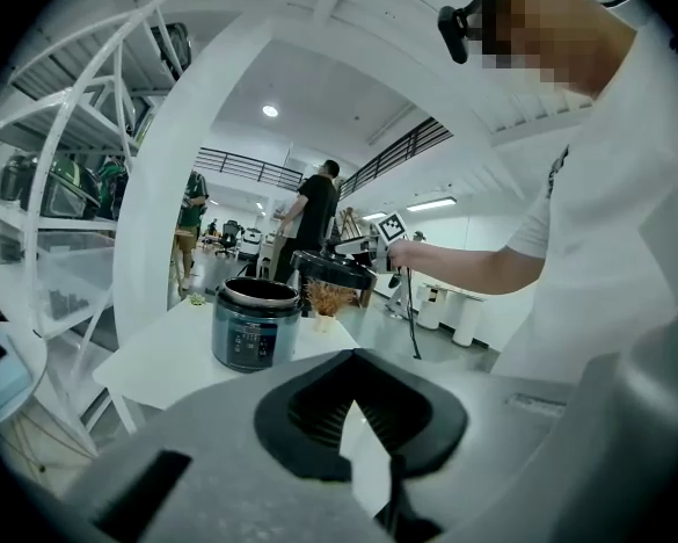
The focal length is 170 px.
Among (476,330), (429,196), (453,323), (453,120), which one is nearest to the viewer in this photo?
(453,120)

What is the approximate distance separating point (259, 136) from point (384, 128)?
420.3cm

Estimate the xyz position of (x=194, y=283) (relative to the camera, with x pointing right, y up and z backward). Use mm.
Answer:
(-2162, -193, -2201)

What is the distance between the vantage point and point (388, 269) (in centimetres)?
45.1

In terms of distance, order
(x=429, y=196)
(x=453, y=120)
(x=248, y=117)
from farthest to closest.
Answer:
(x=248, y=117), (x=429, y=196), (x=453, y=120)

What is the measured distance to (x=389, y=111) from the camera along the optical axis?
385.8cm

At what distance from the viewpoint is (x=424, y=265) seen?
420 mm

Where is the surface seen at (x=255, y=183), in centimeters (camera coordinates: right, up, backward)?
(-284.5, 294.0, -523.2)

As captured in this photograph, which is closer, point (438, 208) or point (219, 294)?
point (219, 294)

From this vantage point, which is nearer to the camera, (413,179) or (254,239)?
(413,179)

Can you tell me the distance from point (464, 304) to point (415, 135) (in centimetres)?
324.2

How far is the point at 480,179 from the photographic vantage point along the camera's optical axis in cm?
209.5

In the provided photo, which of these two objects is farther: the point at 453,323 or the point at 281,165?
the point at 281,165

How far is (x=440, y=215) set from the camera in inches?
129.58

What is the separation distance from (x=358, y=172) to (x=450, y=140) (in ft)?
11.816

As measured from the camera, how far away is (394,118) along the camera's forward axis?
4043 millimetres

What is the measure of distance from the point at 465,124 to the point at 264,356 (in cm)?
227.1

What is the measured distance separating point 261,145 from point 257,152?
0.887ft

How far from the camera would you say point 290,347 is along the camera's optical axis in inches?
18.13

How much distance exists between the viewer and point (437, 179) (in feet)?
8.427

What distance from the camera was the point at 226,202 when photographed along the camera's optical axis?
17.669 feet

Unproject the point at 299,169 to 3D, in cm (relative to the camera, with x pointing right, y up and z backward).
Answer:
(-139.5, 351.8, -548.1)

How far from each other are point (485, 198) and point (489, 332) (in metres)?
2.270
